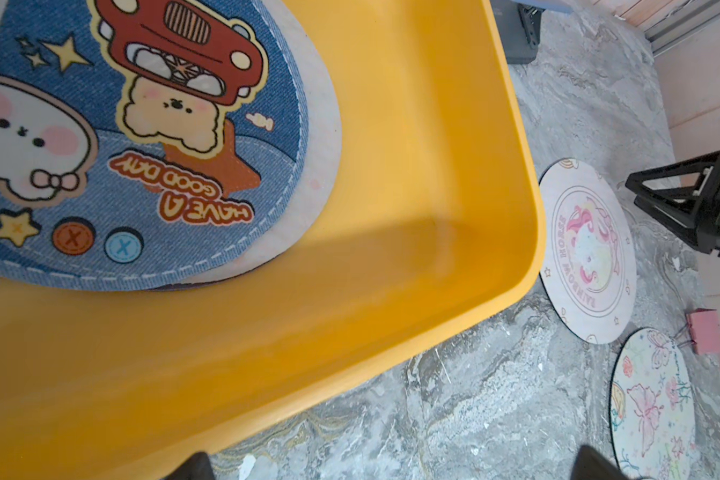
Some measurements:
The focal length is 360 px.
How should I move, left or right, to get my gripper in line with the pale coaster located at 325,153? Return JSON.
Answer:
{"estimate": "left"}
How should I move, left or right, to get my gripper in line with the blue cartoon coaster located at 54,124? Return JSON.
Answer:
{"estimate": "left"}
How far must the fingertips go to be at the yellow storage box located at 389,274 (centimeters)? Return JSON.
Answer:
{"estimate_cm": 14.6}
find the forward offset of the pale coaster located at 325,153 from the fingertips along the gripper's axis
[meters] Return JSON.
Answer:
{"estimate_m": 0.159}
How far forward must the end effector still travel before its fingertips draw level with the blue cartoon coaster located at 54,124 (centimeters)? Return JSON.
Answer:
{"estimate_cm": 9.2}
